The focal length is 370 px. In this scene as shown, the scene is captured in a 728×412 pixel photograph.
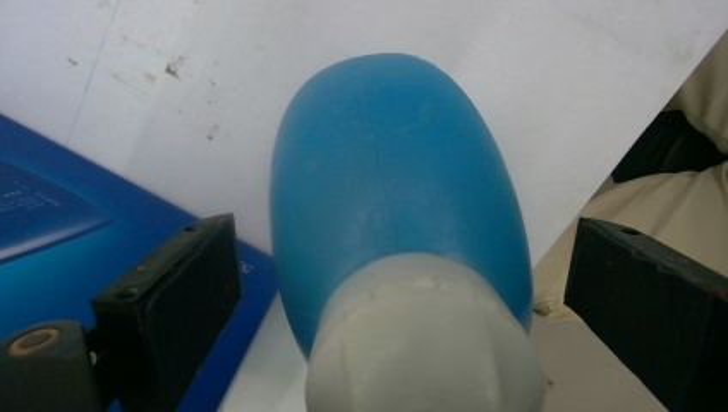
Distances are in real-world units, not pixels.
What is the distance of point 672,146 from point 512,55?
351 mm

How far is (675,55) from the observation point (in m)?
0.20

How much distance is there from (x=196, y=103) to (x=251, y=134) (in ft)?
0.12

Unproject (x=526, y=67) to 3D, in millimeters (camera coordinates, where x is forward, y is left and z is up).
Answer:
(206, -90, 77)

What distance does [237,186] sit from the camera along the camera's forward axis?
22.8 centimetres

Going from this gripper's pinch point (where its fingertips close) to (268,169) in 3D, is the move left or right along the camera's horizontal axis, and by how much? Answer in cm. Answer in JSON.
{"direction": "left", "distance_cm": 6.7}

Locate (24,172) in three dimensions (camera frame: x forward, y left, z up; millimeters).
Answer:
(182, 167, 17)

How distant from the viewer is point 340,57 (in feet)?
0.68

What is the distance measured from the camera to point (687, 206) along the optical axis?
36.2 cm

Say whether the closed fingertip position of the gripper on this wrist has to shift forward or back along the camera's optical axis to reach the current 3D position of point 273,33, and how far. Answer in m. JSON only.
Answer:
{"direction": "forward", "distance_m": 0.092}

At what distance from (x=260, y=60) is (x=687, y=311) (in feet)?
0.69

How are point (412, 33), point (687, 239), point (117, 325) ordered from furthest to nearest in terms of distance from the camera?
point (687, 239) > point (412, 33) > point (117, 325)

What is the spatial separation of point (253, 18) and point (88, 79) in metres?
0.10

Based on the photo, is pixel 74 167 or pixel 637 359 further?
pixel 74 167

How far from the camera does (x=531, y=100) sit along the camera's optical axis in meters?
0.21

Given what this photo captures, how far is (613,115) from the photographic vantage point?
21.3 centimetres

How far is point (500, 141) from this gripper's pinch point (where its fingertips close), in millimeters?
134

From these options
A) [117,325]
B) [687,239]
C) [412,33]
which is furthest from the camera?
[687,239]

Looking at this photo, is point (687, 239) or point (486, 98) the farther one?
point (687, 239)

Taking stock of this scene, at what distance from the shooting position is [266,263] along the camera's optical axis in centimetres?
23.3

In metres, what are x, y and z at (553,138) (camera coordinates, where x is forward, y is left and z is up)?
(0.217, -0.111, 0.040)

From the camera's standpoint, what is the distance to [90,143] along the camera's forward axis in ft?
0.73

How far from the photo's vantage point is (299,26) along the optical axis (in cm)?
20.4

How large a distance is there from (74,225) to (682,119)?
565 millimetres

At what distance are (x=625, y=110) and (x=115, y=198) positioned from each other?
29.2 centimetres

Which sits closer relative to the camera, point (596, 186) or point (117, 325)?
point (117, 325)

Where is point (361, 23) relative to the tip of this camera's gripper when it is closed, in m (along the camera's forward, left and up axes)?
(0.090, 0.011, 0.108)
